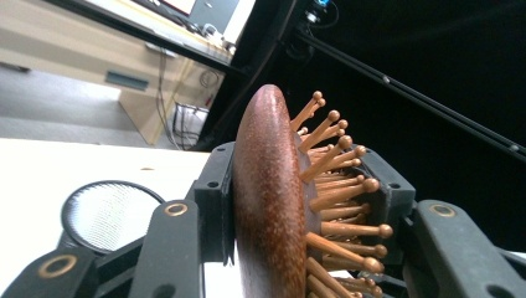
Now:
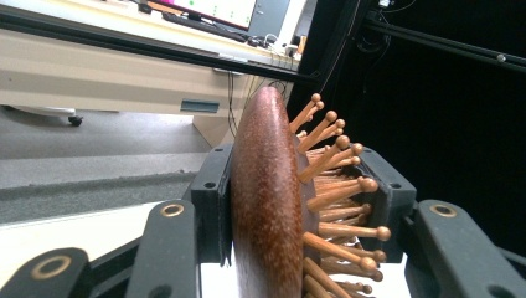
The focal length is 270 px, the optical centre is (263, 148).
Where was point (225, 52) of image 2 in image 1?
[160, 31]
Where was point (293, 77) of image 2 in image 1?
[227, 69]
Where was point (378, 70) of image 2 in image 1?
[301, 76]
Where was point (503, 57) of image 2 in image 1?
[387, 79]
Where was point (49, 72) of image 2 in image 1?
out of view
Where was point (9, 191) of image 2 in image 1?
out of view
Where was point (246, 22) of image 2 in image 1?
[188, 9]
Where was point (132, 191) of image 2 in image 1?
hidden
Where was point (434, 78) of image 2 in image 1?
[342, 90]
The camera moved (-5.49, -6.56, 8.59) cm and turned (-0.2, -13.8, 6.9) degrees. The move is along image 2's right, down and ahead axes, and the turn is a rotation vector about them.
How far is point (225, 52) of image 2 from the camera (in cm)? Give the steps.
Same point in image 1: (160, 31)
Lens distortion: small
Corrected for the turn = (160, 31) rotated by (0.2, 13.8, -6.9) degrees = (217, 46)
Disparity in x = 217 - 225 = -8 px, too small to triangulate
Estimated depth ≈ 132.4 cm
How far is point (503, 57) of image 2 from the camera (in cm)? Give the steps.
Same point in image 1: (387, 79)
Lens distortion: small
Corrected for the turn = (387, 79) rotated by (0.2, 13.8, -6.9) degrees = (466, 46)
Disparity in x = 466 - 503 = -37 px
Pixels from centre = 466 - 263 = 203 px
Depth = (focal length · move right - pixels from centre · move ahead) / disparity = (270 · (-5.49) - 203 · 8.59) / (-37) = (-1482.3 - 1743.77) / (-37) = -3226.07 / (-37) = 87.2 cm
